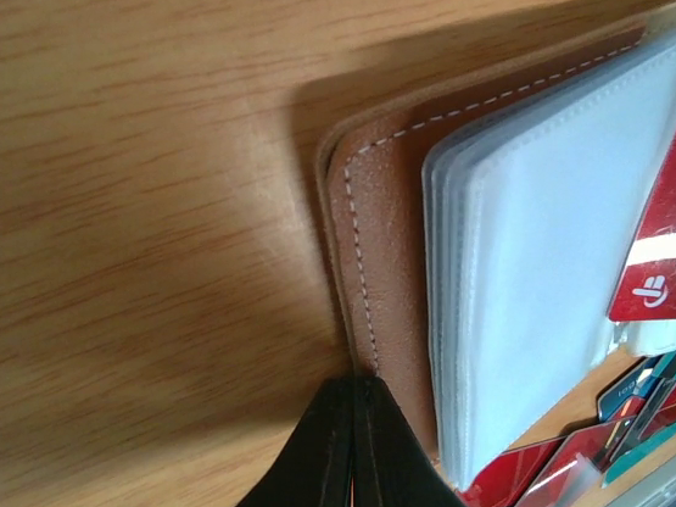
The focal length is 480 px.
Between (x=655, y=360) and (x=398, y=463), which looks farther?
(x=655, y=360)

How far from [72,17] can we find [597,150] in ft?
0.258

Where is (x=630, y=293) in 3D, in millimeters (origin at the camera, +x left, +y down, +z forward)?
(-70, 10, 113)

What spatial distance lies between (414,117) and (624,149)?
0.045 metres

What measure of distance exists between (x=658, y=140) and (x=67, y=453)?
117 mm

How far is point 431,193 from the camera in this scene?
7.0 cm

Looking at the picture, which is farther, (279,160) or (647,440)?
(647,440)

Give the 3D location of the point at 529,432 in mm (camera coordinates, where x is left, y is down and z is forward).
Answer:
(-62, 58, 154)

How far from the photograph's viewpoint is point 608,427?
0.622 feet

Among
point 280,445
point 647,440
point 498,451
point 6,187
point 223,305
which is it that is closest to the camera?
point 6,187

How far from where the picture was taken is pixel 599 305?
112mm

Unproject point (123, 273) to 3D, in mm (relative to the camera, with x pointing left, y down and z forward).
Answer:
(28, 3, 63)

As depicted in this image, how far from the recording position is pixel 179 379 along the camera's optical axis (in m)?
0.077

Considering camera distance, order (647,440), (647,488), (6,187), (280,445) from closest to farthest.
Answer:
(6,187) → (280,445) → (647,440) → (647,488)

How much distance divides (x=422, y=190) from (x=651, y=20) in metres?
0.051

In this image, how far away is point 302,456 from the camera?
65 millimetres

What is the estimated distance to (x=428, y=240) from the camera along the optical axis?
0.251 ft

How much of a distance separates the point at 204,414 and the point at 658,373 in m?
0.177

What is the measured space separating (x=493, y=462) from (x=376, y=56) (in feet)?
0.443

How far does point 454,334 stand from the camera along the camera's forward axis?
0.282 feet

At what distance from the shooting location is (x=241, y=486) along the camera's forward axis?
10.1cm

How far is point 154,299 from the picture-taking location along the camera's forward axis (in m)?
0.067

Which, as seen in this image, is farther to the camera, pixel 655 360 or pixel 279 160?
pixel 655 360
